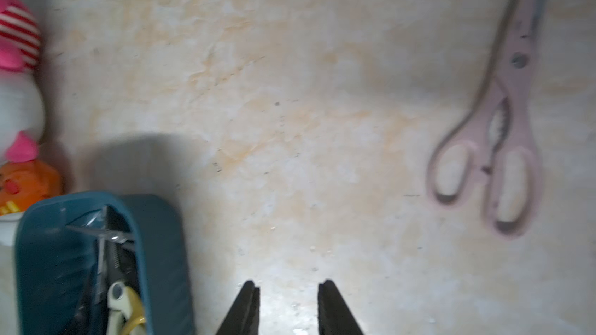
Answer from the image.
**If the camera had to dodge the small orange plush near (24, 183), which way should it dodge, left or right?**
right

**In the camera's view, would moving the gripper a little to the left bring it sideways nearer to the cream scissors near (514, 58)?**
no

**If the image were flipped only top to bottom, which side of the cream scissors near (514, 58) would the small orange plush near (24, 183) be on, left or right?**
left

